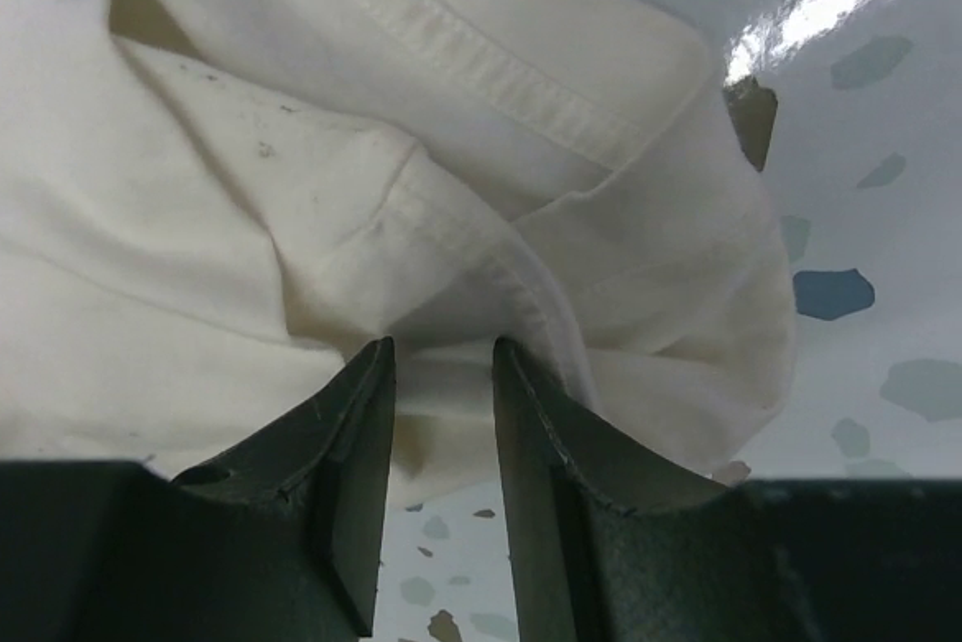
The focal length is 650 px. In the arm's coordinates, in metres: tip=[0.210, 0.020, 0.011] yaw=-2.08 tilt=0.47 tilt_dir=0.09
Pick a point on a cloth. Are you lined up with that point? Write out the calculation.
Cloth: at (426, 135)
Going straight down, the gripper lands at: (442, 356)
Gap right in the picture ~ -0.004 m
Gap up in the picture ~ 0.050 m
Picture right, in the arm's axes = (cos(yaw), sin(yaw)) = (cos(-2.08), sin(-2.08)) = (-0.487, -0.873)
Picture up, in the arm's axes = (-sin(yaw), cos(yaw)) = (0.873, -0.487)
Move = gap right * picture right + gap up * picture up = -0.004 * (-0.487, -0.873) + 0.050 * (0.873, -0.487) = (0.046, -0.021) m
Goal = tip + move = (0.210, 0.020) + (0.046, -0.021) = (0.256, -0.001) m
Length of the move = sqrt(0.046**2 + (-0.021)**2) = 0.051 m
Lined up (within 0.02 m)? 0.051 >= 0.02, so no
